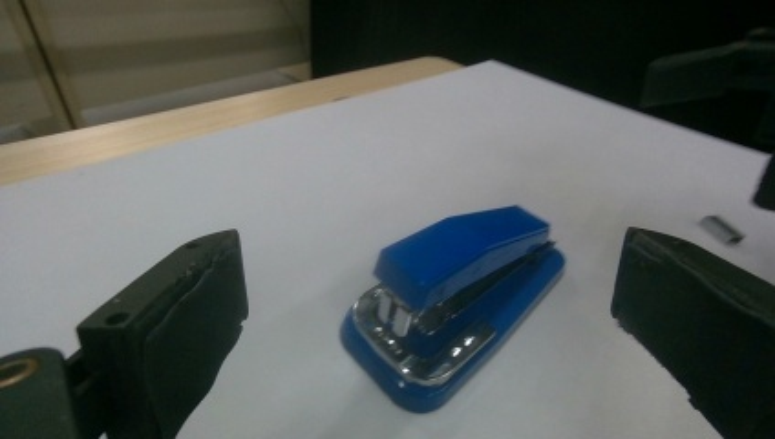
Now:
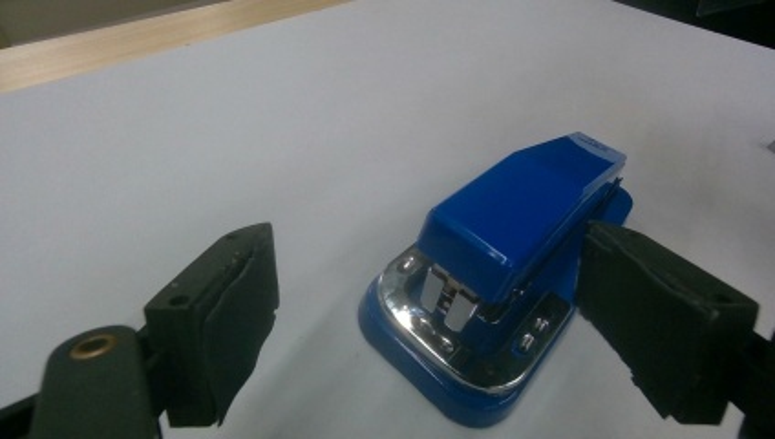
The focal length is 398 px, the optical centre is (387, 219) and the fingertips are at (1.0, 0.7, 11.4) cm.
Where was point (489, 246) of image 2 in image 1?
[412, 273]
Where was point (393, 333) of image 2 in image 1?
[361, 341]
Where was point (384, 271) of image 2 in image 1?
[360, 298]
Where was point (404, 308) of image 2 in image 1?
[370, 322]
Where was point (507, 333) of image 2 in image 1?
[443, 344]
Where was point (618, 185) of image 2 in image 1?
[552, 247]
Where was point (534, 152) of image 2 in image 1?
[467, 217]
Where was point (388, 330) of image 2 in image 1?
[357, 338]
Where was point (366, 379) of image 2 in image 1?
[339, 374]
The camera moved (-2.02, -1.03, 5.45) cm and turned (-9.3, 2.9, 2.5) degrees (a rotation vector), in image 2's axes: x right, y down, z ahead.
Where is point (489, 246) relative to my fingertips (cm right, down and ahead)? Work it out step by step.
In image 1: (412, 273)
Lens distortion: small
With the camera's turn undone = (412, 273) rotated by (9.3, -2.9, -2.5) degrees = (393, 207)
Parallax in x = 393 - 489 = -96 px
Pixels from centre = 393 - 387 = 6 px
Depth = (focal length · move right - pixels from centre · move ahead) / parallax = (398 · (-2.02) - 6 · 5.45) / (-96) = (-803.96 - 32.7) / (-96) = -836.66 / (-96) = 8.7 cm
Right of the camera = (x - centre x) · depth / focal length = (489 - 387) · 8.7 / 398 = 2.2 cm
Down from the camera = (y - centre y) · depth / focal length = (246 - 219) · 8.7 / 398 = 0.6 cm
Offset = (right, down, depth) - fingertips = (2.2, 0.6, 8.7) - (1.0, 0.7, 11.4) = (1.2, -0.1, -2.7) cm
Between the fingers? yes
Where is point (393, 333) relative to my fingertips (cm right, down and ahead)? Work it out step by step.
In image 1: (361, 341)
Lens distortion: small
With the camera's turn undone = (361, 341) rotated by (9.3, -2.9, -2.5) degrees = (346, 275)
Parallax in y = 275 - 333 = -58 px
Pixels from centre = 275 - 219 = 56 px
Depth = (focal length · move down - pixels from centre · move ahead) / parallax = (398 · (-1.03) - 56 · 5.45) / (-58) = (-409.94 - 305.2) / (-58) = -715.14 / (-58) = 12.3 cm
Right of the camera = (x - centre x) · depth / focal length = (393 - 387) · 12.3 / 398 = 0.2 cm
Down from the camera = (y - centre y) · depth / focal length = (333 - 219) · 12.3 / 398 = 3.5 cm
Offset = (right, down, depth) - fingertips = (0.2, 3.5, 12.3) - (1.0, 0.7, 11.4) = (-0.8, 2.8, 0.9) cm
Between the fingers? no
